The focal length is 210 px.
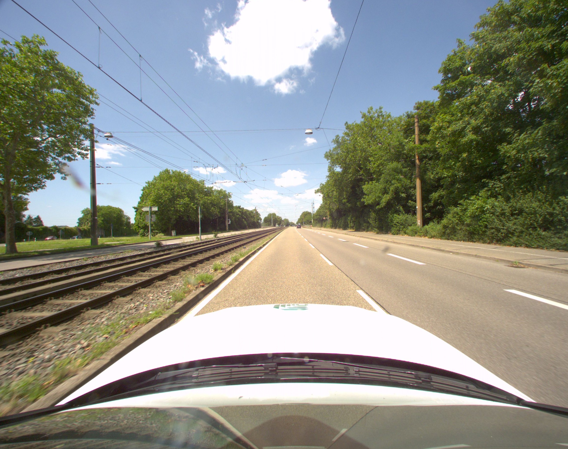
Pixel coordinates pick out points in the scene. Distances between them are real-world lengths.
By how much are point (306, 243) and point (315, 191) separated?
42.4 meters

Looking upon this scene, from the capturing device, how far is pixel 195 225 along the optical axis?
201 feet

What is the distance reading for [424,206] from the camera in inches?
836

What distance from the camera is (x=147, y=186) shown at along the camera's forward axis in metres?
46.3

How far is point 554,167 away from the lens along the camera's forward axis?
9.35 meters

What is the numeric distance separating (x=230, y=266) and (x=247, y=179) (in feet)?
49.2

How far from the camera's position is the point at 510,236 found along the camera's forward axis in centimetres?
1161

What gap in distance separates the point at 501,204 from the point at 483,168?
3437 mm

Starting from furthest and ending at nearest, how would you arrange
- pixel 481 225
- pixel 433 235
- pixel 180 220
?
pixel 180 220
pixel 433 235
pixel 481 225

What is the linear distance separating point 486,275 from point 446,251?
6113mm

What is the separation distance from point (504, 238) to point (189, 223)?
191 ft

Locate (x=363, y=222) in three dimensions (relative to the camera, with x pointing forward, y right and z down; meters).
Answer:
(34.51, 12.28, -0.18)

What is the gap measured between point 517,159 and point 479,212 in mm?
3324

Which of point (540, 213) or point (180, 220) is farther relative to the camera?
point (180, 220)

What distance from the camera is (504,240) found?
12.0 m

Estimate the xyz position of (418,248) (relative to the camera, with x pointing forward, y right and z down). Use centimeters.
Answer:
(1327, 814, 153)

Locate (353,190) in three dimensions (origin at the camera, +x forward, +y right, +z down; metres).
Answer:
(37.04, 11.43, -5.67)

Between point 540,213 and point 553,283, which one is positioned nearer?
point 553,283

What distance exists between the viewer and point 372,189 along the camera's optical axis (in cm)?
2611

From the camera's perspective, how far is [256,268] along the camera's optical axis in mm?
7588

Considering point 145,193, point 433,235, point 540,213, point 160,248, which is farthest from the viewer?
point 145,193

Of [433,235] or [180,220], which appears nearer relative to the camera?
[433,235]

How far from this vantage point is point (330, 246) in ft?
47.6
